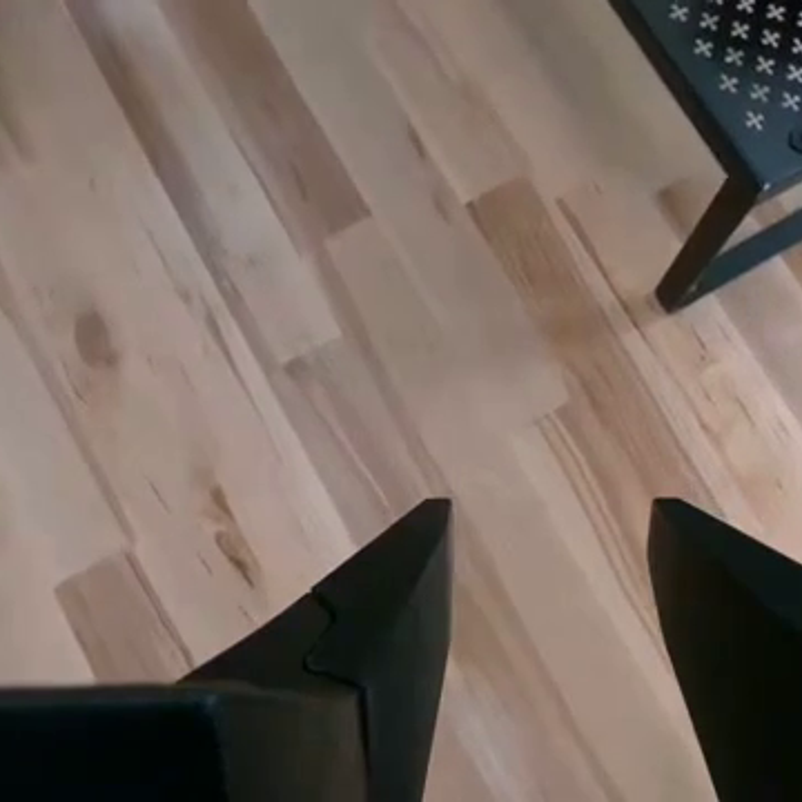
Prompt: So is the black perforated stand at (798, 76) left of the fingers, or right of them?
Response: right

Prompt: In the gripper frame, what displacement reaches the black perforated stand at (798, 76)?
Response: right: 3.8 in; up: 2.9 in; forward: 7.1 in

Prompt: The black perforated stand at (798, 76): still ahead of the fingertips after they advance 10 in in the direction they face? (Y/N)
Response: N

